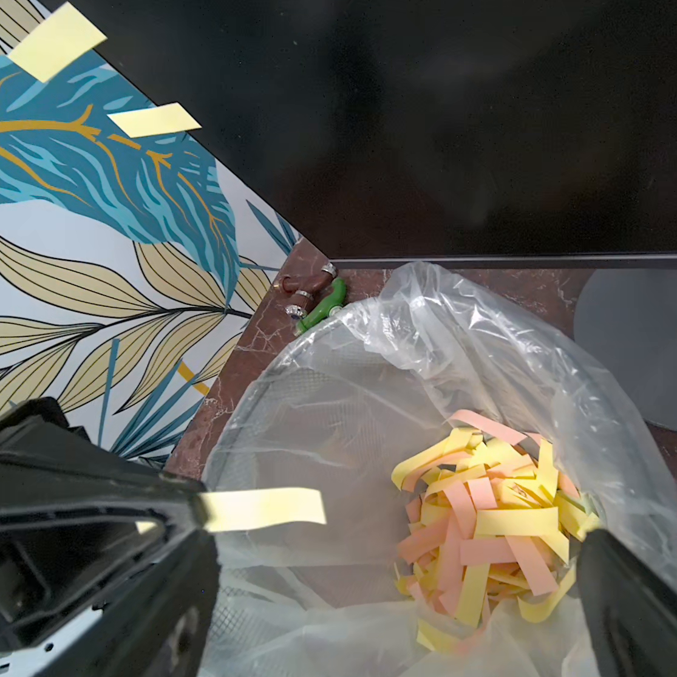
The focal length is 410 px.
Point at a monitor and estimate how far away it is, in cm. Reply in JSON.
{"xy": [580, 84], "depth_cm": 17.6}
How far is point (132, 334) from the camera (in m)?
0.629
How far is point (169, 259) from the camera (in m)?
0.642
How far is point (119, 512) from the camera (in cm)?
15.0
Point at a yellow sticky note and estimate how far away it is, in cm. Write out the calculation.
Position in the image: (265, 508)
Edges: (208, 513), (323, 503)
Span in the image = sqrt((323 - 208)^2 + (513 - 503)^2) = 115 px
Actual span ≈ 4.4 cm
Distance = focal length * actual span / span in the image = 410 * 4.4 / 115 = 15.7 cm
